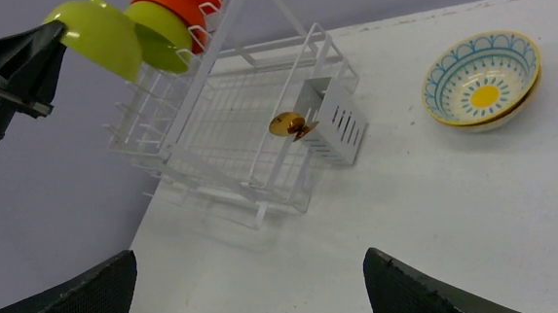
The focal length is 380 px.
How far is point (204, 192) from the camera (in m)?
0.782
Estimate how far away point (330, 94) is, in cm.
51.4
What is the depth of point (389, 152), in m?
0.552
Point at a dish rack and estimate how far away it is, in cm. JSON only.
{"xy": [205, 137], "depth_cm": 86.5}
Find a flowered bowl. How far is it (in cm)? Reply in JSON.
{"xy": [483, 76], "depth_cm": 47.9}
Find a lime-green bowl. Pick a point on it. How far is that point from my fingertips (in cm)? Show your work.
Where the fingertips would meet: at (250, 247), depth ≈ 14.9 cm
Lime-green bowl: at (163, 34), depth ≈ 47.4 cm
Forward = object depth - fingertip depth = 47.4 - 14.9 = 32.5 cm
Right of the fingertips ≈ -11.2 cm
Down from the fingertips ≈ -22.6 cm
Straight-line distance = √(forward² + right² + down²) = √(32.5² + (-11.2)² + (-22.6)²) = 41.1 cm
